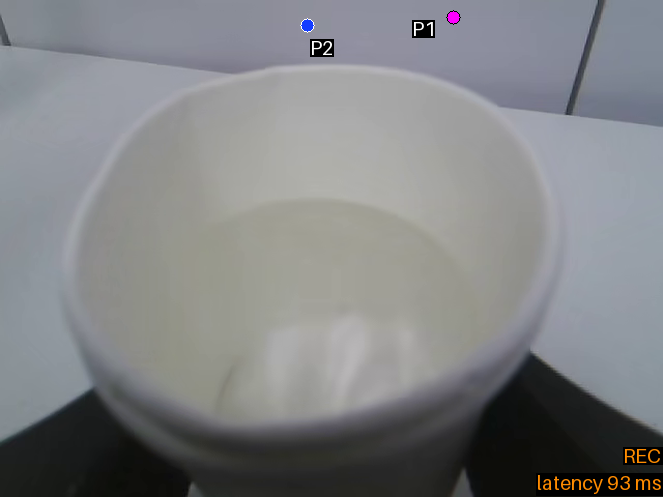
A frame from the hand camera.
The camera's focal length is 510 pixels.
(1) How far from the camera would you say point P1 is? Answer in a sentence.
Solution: Point P1 sits about 291 mm away.
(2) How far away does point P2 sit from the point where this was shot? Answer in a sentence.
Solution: Its depth is about 320 mm.
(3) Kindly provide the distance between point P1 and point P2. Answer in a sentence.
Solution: That's roughly 90 mm.
